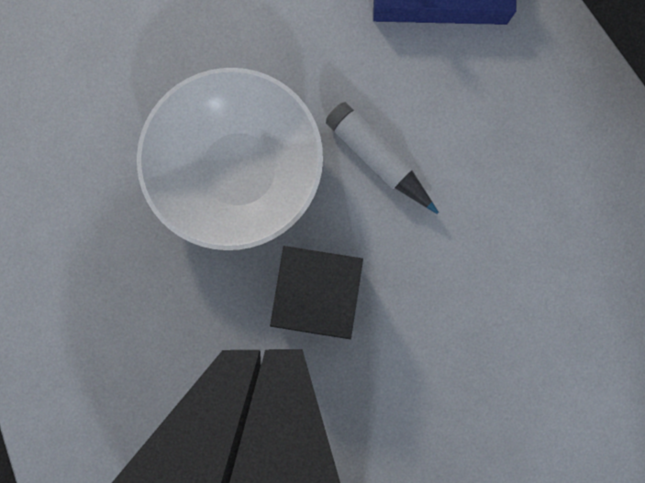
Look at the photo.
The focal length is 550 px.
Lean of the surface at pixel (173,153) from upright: 50 deg
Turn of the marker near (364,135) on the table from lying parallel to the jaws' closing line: 46 deg
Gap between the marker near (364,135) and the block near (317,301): 0.05 m
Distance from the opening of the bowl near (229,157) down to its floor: 0.03 m
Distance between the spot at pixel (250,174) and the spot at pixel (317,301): 0.09 m
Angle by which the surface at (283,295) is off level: 0 deg
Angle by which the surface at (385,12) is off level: 89 deg
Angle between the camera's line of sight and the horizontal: 85 deg
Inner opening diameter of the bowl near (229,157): 0.10 m
